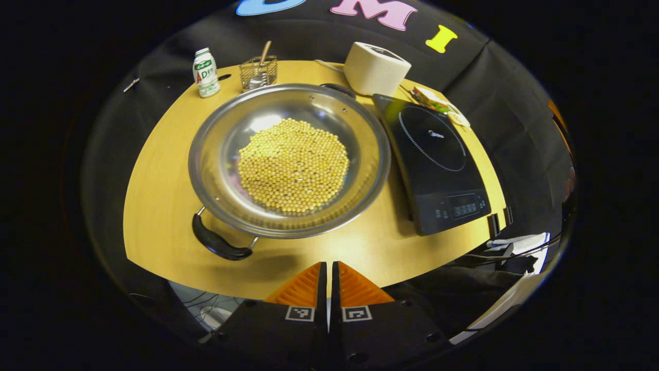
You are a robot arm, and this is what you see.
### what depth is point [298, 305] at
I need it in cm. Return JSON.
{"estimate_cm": 7.4}

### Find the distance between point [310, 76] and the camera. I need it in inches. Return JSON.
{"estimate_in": 16.1}

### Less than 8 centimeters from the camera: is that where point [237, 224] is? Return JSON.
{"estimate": false}

